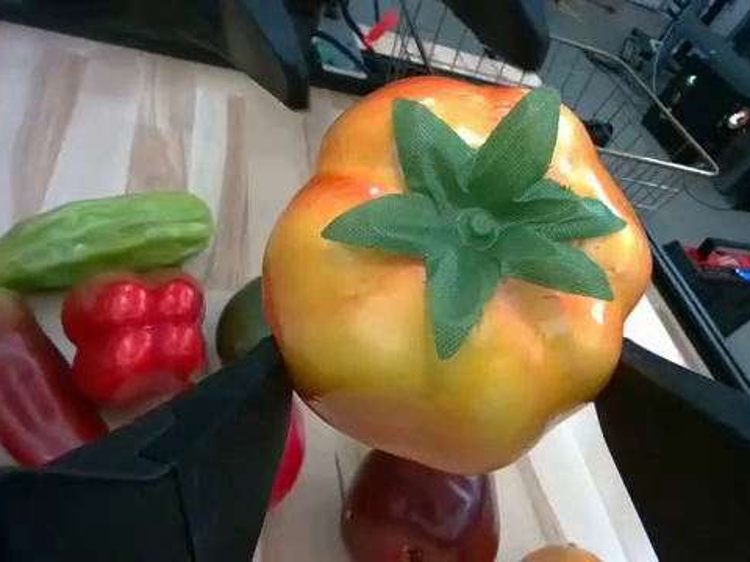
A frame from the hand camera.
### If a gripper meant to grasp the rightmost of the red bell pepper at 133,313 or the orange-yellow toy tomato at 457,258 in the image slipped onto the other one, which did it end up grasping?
the red bell pepper

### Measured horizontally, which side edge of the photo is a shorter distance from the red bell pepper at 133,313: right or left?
left

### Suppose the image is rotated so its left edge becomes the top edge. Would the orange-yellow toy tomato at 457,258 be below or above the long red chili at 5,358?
below

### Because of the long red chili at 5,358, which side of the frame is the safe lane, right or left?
right

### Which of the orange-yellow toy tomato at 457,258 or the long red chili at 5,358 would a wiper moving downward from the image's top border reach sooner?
the orange-yellow toy tomato

